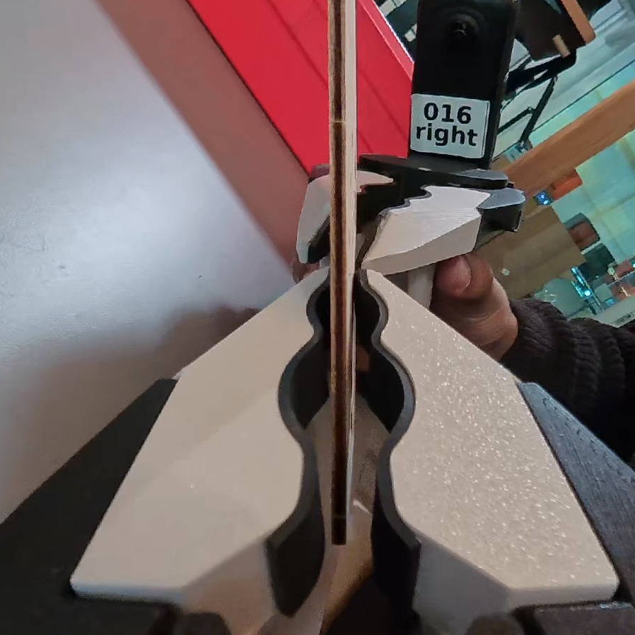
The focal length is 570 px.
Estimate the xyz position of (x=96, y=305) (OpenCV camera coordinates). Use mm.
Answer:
(-69, -3, 186)

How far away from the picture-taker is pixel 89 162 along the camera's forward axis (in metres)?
0.225

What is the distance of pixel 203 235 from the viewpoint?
0.264m

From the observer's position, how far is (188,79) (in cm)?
35.2

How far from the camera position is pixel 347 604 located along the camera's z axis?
0.698 ft

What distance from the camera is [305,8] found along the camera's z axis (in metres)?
0.399

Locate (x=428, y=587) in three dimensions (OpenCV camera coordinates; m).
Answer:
(0.014, 0.034, 0.070)

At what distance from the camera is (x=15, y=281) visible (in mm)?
165

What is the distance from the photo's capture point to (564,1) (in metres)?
1.497

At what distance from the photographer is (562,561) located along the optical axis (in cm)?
6.5

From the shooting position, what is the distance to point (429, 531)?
0.227 ft
